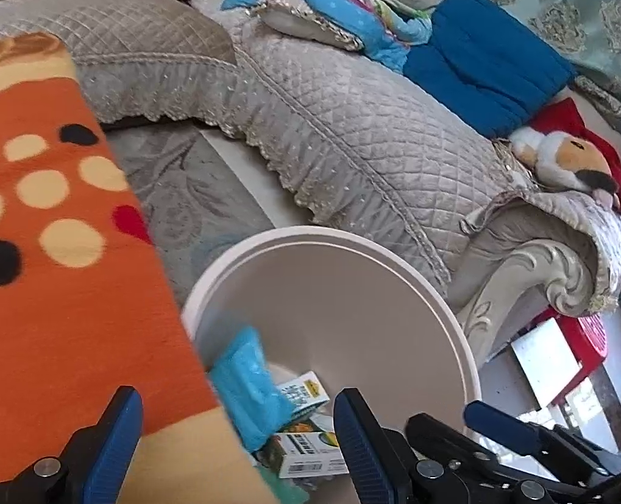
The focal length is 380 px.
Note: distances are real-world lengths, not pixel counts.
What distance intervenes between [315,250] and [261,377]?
165mm

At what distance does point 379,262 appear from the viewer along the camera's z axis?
350mm

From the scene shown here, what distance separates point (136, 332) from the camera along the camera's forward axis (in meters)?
0.147

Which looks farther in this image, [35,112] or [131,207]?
[35,112]

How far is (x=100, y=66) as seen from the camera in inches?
30.34

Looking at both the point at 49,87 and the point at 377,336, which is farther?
the point at 377,336

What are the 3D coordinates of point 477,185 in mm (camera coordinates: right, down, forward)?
(313, -130, 646)

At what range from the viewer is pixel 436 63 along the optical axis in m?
0.918

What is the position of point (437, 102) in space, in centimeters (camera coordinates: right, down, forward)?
(32.3, -37.2, 84.4)

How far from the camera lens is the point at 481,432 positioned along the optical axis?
0.202 m

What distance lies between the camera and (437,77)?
2.966ft

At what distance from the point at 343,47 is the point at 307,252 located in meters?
0.734

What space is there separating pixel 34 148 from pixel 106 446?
0.711ft

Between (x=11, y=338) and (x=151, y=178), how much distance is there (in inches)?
34.49

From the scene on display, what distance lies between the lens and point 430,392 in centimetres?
34.2

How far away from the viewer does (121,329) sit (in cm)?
14.5

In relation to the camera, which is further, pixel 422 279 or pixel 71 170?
pixel 422 279

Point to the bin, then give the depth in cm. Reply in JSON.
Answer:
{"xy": [456, 334], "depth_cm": 32.9}
